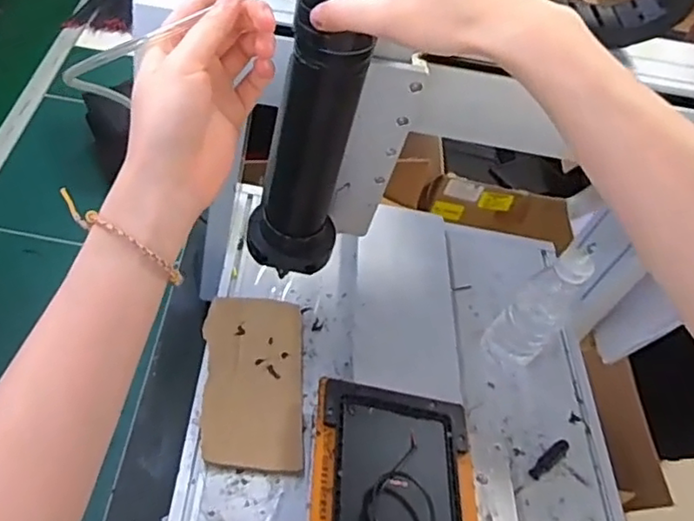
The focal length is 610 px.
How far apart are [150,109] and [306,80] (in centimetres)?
15.4

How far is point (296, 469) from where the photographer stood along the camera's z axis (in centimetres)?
67.6

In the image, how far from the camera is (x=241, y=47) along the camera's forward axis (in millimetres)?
345

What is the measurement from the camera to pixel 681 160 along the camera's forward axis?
317 mm

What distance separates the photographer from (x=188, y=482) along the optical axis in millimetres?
633

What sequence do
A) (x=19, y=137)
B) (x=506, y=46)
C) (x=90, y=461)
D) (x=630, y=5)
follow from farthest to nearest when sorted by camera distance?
1. (x=19, y=137)
2. (x=630, y=5)
3. (x=506, y=46)
4. (x=90, y=461)

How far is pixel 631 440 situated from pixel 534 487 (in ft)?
1.75

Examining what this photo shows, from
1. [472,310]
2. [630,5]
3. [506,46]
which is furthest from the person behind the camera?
[472,310]

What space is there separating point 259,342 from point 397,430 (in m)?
0.18

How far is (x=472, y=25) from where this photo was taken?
1.084 ft

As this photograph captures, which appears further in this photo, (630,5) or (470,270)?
(470,270)

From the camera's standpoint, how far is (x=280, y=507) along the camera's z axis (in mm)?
644

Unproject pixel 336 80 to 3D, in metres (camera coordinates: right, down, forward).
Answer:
(-0.009, -0.129, 0.426)

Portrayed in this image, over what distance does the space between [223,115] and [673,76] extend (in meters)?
0.49

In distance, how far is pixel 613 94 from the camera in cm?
31.9

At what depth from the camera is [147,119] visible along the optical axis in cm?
28.9

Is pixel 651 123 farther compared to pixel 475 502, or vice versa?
pixel 475 502

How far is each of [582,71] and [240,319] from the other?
20.39 inches

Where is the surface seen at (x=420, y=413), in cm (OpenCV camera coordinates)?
(6.8, 15.4, 68.5)

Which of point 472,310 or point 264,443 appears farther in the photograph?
point 472,310

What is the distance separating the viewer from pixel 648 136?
1.046ft

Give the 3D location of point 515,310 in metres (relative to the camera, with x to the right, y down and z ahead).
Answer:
(0.180, 0.051, 0.749)

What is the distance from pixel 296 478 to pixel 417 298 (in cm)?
28.0
